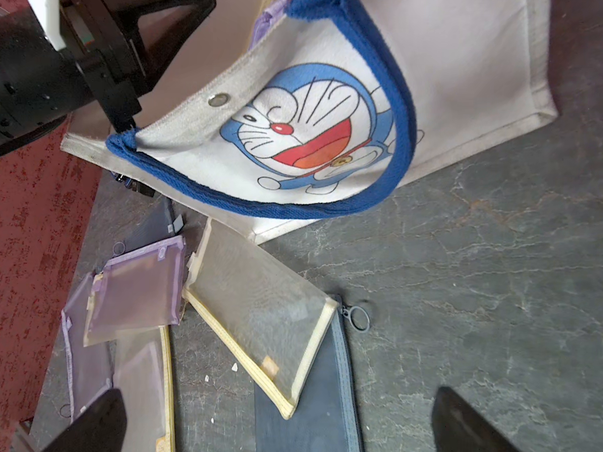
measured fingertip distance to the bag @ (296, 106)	17.9 centimeters.
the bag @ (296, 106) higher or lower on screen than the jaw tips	Higher.
